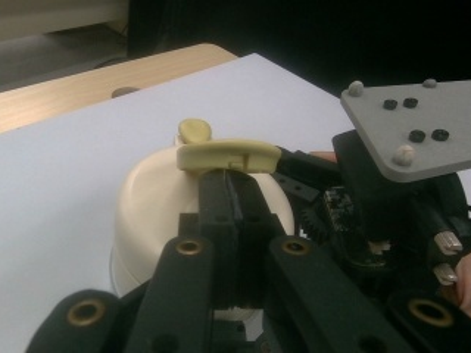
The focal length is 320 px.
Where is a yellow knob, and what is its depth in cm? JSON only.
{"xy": [195, 131], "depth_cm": 17.3}
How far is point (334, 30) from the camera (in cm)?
64.8
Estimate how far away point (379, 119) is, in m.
0.113
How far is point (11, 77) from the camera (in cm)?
152.4
